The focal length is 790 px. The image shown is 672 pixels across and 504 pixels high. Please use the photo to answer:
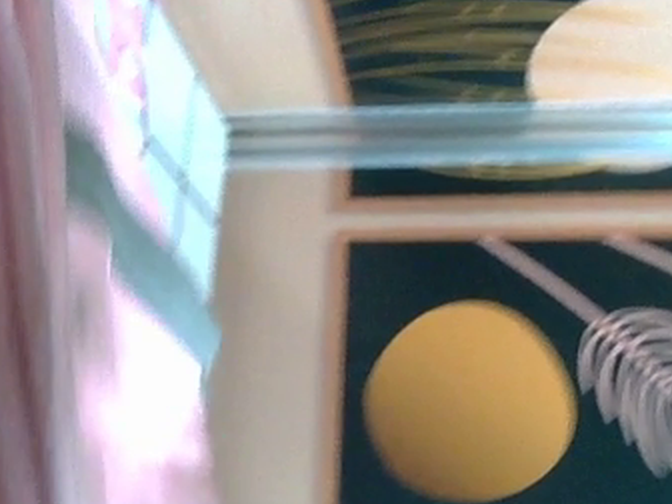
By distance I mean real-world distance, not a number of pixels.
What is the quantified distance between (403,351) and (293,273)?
131 millimetres

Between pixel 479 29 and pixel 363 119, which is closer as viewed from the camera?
pixel 479 29

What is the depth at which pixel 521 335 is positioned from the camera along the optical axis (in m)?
0.72

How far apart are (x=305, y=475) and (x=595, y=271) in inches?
12.72

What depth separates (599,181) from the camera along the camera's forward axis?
75.2 cm

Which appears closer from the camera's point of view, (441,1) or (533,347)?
(441,1)

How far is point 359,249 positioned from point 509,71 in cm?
21.4

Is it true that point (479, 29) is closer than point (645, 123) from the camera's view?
Yes

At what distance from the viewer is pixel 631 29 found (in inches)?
24.94

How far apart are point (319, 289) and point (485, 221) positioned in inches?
6.74

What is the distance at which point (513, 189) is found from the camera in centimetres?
76.3

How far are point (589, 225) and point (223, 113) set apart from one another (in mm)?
365

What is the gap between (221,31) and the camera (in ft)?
2.17

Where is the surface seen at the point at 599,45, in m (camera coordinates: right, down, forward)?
(0.217, -0.171, 0.655)

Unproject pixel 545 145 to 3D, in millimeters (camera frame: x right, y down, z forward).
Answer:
(200, -102, 759)

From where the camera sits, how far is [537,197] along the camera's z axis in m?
0.76

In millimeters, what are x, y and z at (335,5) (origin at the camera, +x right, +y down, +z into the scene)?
(-1, -193, 625)

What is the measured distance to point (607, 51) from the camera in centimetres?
66.1

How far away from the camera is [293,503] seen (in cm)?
69.1

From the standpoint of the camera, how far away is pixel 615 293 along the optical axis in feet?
2.35

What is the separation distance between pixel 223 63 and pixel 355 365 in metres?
0.29
